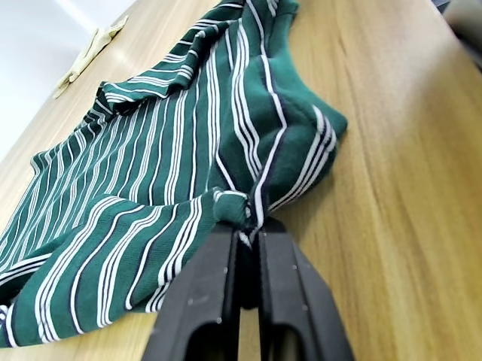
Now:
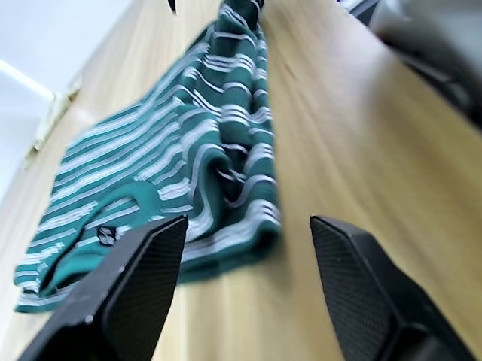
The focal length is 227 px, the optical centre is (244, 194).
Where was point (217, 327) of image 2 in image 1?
hidden
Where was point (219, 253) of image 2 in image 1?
moved
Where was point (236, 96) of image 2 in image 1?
moved
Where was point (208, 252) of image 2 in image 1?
moved
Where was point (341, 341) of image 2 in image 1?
on the gripper
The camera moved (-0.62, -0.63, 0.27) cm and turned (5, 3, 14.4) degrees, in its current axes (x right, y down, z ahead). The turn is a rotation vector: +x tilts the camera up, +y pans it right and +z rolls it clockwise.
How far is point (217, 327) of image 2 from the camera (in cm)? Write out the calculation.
Match in image 1: hidden, so can't triangulate
Depth by eye ≈ 12.3 cm
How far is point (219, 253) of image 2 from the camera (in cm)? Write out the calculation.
Match in image 1: it moved, so can't triangulate
Depth by eye ≈ 13.3 cm
